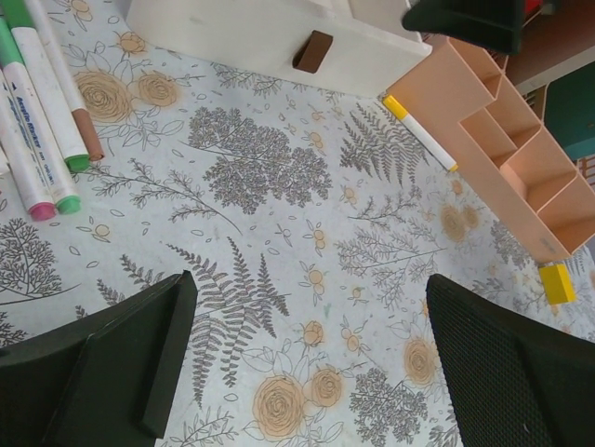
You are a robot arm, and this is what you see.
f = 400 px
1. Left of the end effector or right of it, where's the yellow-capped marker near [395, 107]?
right
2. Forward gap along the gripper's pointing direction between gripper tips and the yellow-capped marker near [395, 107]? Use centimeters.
31.1
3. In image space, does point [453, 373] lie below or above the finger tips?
below
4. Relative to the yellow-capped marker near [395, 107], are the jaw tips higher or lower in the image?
lower
